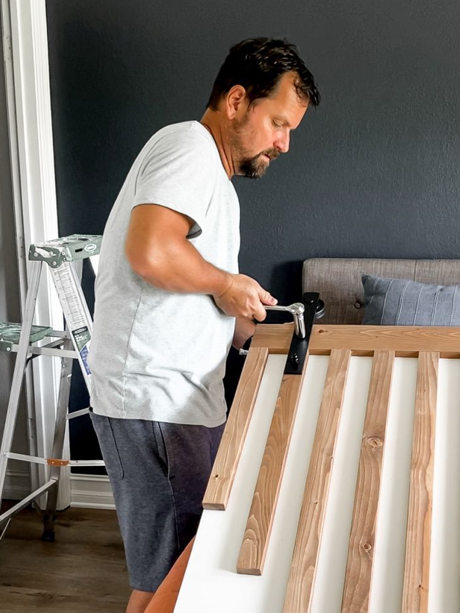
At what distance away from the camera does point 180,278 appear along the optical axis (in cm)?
144

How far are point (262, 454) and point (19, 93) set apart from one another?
2.04m

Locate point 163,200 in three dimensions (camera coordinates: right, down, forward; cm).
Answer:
(-13, -21, 142)

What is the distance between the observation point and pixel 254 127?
1.62 m

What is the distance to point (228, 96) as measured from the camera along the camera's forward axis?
5.32ft

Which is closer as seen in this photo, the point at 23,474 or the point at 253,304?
the point at 253,304

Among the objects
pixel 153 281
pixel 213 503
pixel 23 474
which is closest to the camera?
pixel 213 503

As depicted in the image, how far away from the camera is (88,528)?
292 centimetres

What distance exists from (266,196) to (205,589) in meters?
1.89

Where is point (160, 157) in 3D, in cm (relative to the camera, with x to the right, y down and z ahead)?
(-14, -30, 148)

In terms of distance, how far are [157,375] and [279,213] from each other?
1.37m

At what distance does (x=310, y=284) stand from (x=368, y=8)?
3.26ft

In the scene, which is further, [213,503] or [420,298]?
[420,298]

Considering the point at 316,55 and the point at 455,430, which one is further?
the point at 316,55

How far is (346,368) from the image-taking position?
1.42m

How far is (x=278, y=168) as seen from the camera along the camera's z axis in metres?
2.72

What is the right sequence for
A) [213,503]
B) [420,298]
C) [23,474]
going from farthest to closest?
[23,474] > [420,298] > [213,503]

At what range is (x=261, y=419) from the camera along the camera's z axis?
1.37 metres

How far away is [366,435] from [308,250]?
1550 mm

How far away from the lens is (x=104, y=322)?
1.57 m

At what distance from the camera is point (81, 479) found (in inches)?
121

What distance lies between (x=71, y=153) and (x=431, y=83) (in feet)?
4.56

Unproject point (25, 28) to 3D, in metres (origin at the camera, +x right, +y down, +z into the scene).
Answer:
(-0.77, -1.04, 2.74)
